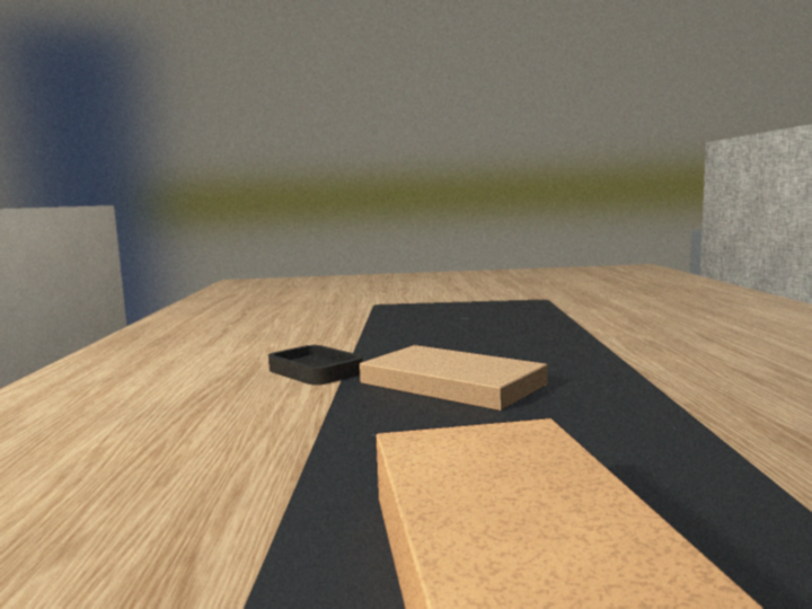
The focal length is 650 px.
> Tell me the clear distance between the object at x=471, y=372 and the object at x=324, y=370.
1.5 centimetres
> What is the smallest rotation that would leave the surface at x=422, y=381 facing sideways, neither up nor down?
0°
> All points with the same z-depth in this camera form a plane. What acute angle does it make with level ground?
81°
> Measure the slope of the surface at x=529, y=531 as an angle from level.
0°
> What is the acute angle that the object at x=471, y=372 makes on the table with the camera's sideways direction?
38°
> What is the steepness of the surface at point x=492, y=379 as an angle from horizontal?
1°
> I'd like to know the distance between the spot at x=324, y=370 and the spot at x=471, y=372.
10.8 centimetres
